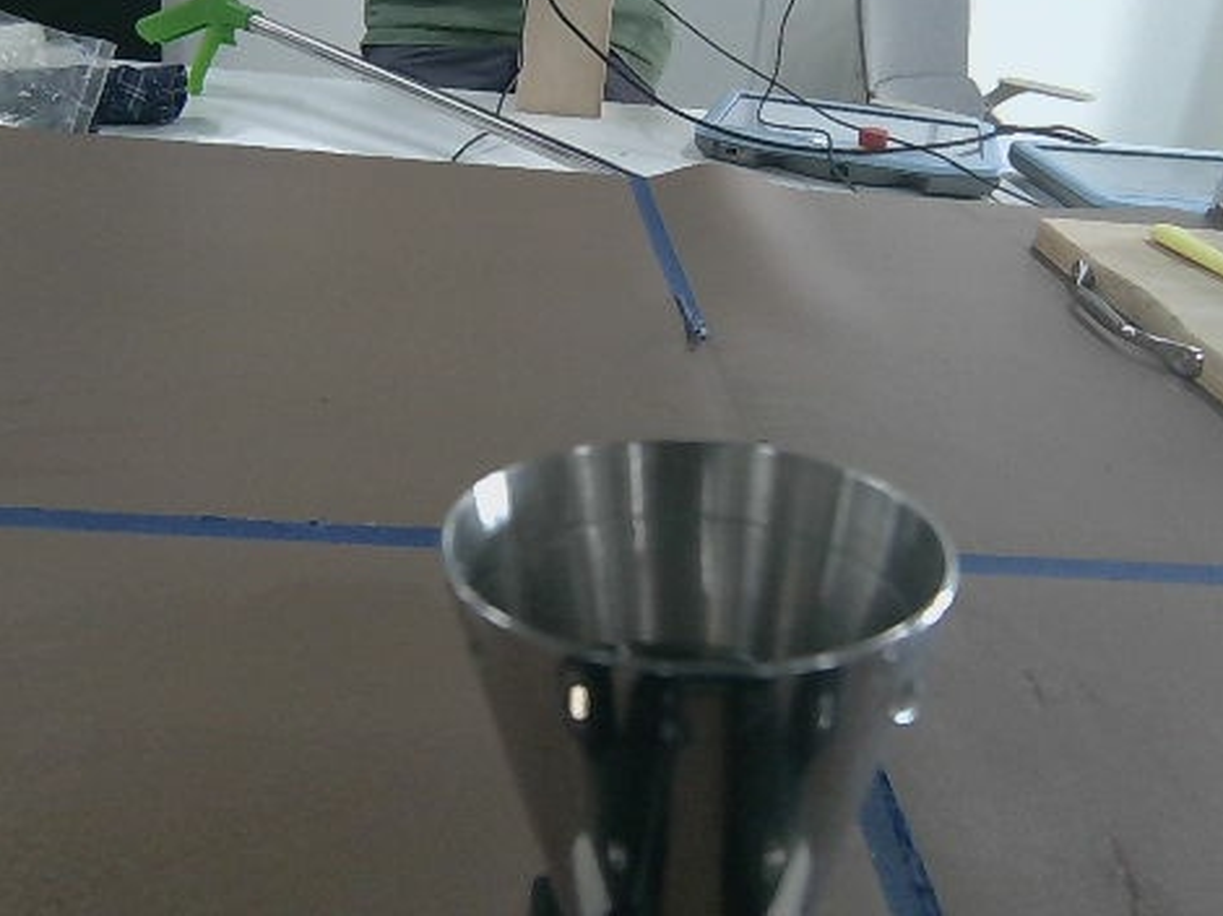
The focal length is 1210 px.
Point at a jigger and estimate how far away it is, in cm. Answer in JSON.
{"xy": [698, 618], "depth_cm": 21.2}
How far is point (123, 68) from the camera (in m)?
1.082
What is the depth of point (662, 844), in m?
0.172
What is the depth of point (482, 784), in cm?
25.9
